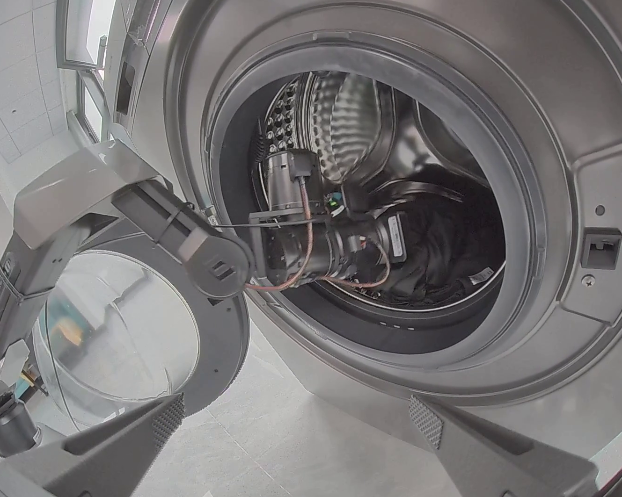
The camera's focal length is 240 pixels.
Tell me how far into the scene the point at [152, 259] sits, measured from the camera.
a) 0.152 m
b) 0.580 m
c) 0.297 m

c

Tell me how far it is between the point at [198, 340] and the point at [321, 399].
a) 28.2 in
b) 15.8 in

b

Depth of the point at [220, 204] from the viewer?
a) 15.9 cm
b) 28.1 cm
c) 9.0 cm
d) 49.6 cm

b

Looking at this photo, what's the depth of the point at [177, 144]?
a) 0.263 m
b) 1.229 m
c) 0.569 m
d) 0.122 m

a

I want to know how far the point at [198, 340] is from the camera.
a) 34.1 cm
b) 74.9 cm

a

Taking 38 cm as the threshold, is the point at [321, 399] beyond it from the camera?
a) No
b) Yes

b

